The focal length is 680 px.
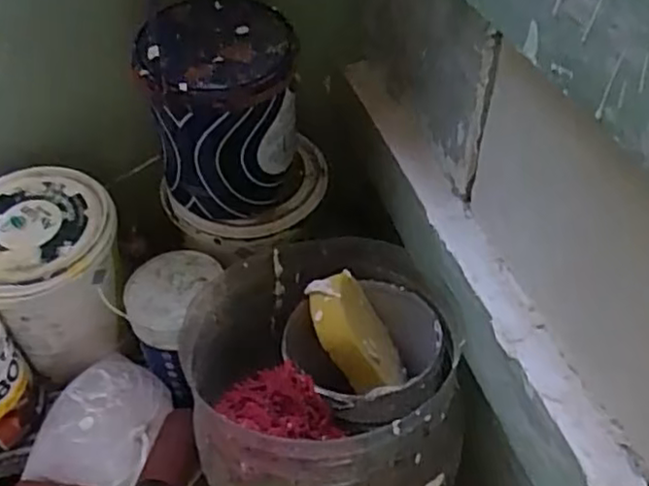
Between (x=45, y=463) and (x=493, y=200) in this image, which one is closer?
(x=493, y=200)

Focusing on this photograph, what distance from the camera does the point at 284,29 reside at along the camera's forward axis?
2.032 ft

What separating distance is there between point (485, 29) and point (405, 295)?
249 mm

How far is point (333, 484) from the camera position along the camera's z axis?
0.518 metres

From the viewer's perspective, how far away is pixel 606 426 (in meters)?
0.450

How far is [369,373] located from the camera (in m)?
0.603

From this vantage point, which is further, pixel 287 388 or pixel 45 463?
pixel 45 463

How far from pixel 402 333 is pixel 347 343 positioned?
8.1 cm

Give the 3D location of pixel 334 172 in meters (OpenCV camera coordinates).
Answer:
(0.011, -0.079, 0.763)

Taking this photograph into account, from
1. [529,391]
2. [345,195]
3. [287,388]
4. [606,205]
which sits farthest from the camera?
[345,195]

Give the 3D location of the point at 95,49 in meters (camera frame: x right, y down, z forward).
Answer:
(-0.241, -0.204, 0.702)

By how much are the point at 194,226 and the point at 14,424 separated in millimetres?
290

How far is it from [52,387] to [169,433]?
213 mm

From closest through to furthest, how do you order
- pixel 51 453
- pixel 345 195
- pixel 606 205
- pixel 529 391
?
pixel 606 205 → pixel 529 391 → pixel 51 453 → pixel 345 195

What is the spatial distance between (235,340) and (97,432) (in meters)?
0.158

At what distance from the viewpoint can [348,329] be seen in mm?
595

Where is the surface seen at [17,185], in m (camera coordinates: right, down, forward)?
(-0.338, -0.063, 0.732)

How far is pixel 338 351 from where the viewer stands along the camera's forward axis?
0.605 metres

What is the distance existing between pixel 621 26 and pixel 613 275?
0.184 m

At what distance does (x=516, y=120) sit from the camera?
52.5 centimetres

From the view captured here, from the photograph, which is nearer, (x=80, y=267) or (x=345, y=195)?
(x=80, y=267)

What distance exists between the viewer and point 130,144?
78.2cm

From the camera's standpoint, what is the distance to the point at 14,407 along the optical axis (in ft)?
2.319
